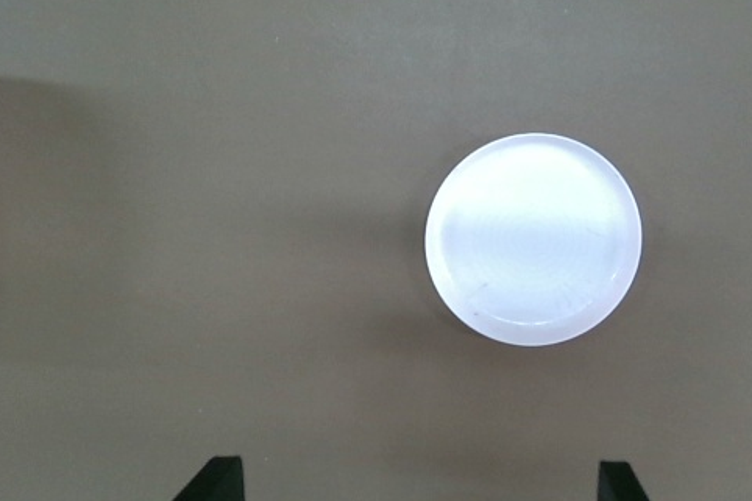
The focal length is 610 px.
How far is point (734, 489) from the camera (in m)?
0.578
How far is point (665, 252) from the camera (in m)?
0.533
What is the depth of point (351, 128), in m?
0.515
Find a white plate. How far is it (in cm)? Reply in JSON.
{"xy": [534, 217], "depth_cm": 52.5}
